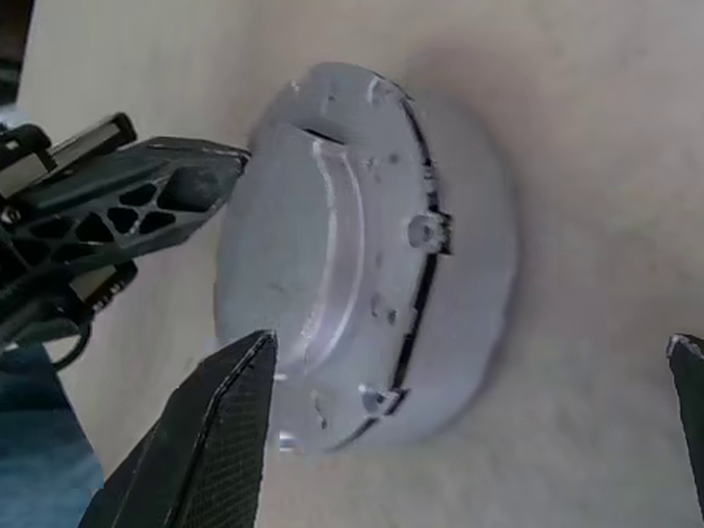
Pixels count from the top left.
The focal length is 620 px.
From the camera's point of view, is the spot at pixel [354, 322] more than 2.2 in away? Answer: yes
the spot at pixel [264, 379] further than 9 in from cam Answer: no
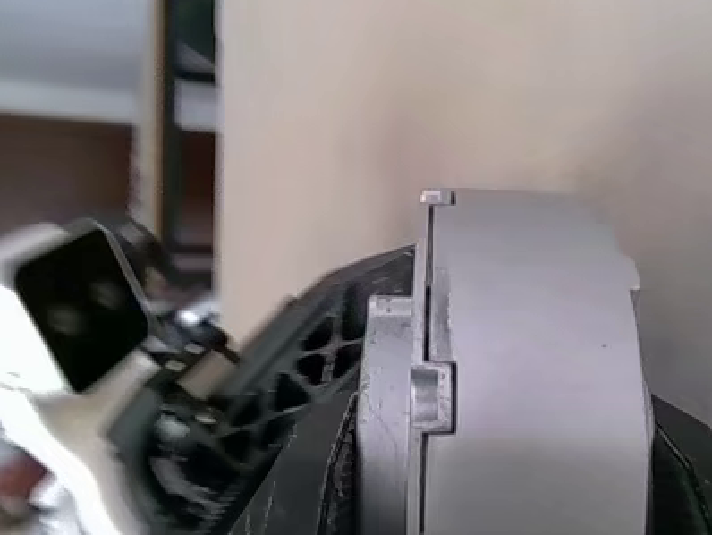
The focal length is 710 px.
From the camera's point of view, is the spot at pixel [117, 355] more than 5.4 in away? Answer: yes
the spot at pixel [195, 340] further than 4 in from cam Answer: yes
